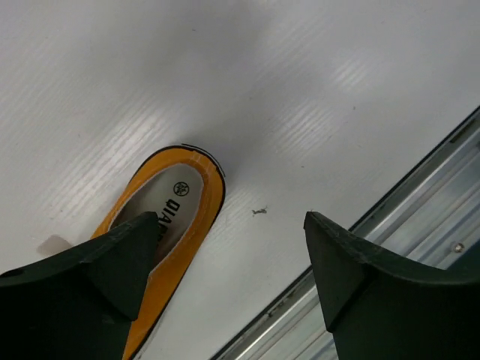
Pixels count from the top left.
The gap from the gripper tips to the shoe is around 5.8 centimetres.
